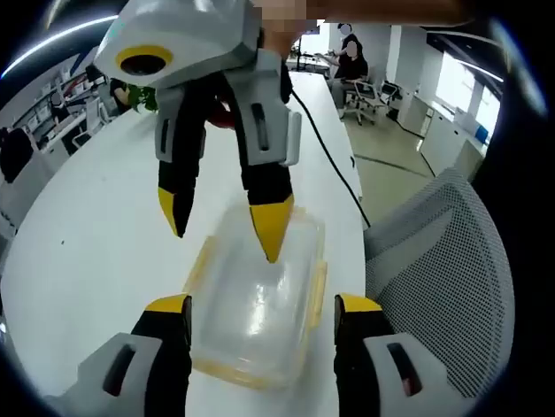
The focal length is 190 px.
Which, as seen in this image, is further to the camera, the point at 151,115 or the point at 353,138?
the point at 353,138

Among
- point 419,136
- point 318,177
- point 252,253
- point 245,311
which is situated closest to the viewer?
point 245,311

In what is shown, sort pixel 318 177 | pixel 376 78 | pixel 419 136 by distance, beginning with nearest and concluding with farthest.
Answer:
pixel 318 177 → pixel 376 78 → pixel 419 136

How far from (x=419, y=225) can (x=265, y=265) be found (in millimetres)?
214

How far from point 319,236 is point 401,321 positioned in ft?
0.570

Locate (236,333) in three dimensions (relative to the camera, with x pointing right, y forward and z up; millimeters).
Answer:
(-45, 174, -141)

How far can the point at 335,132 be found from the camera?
0.490 meters

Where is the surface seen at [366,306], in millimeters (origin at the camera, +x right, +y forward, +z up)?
(51, 88, -56)

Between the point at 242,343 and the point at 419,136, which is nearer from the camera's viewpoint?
the point at 242,343

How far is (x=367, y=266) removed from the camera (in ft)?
0.850

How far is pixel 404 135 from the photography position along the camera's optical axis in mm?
2426

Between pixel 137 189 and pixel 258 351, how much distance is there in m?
0.369

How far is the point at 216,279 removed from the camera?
21.6cm

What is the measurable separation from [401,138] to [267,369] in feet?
10.477

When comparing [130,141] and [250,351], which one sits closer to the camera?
[250,351]

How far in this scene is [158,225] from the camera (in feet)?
0.856

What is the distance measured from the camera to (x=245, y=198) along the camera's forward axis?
0.307 meters

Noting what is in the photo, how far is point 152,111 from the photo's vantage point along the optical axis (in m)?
0.650

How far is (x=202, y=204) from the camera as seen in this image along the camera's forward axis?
0.963ft

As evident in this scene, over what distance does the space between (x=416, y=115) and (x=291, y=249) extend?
343.9cm

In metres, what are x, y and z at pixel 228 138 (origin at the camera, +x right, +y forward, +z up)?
(-0.121, 0.437, 0.176)

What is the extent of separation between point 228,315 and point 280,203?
157mm

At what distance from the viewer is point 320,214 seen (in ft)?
0.962
